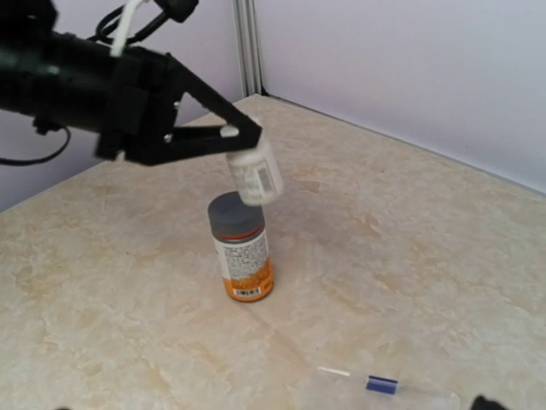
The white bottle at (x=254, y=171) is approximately 3.3 cm in width.
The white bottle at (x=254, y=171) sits 30.5 cm from the camera.
